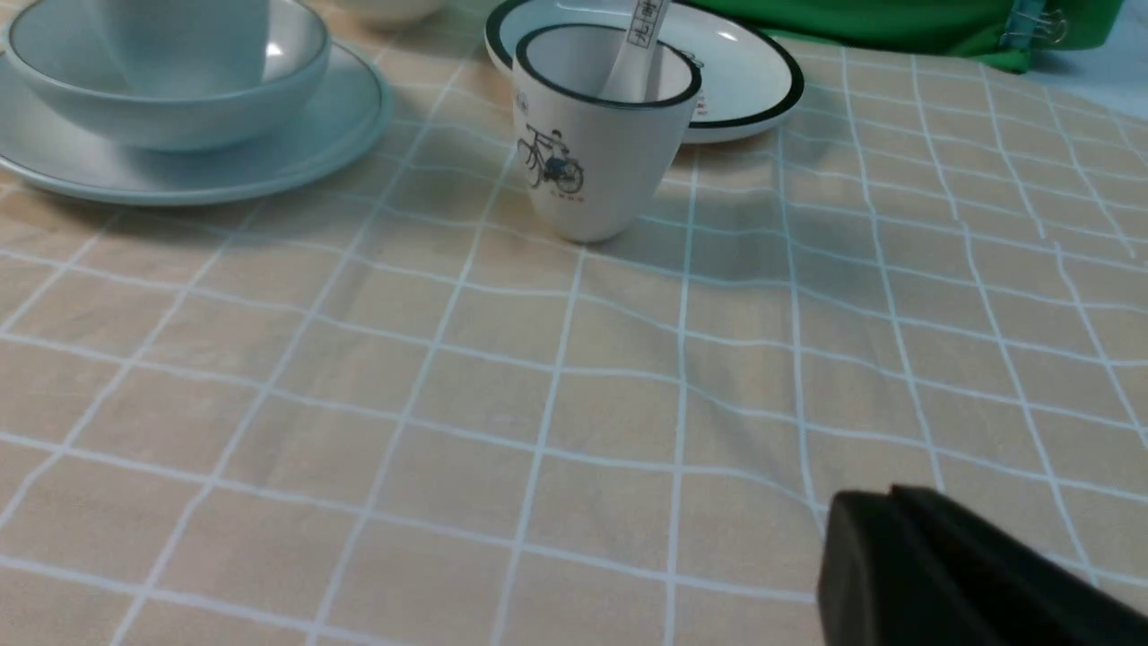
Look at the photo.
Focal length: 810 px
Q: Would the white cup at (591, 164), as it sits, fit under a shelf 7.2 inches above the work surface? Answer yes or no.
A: yes
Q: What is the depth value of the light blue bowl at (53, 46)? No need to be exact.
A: 14 inches
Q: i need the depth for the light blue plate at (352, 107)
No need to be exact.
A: 16 inches
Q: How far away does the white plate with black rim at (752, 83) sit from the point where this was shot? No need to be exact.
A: 20 inches
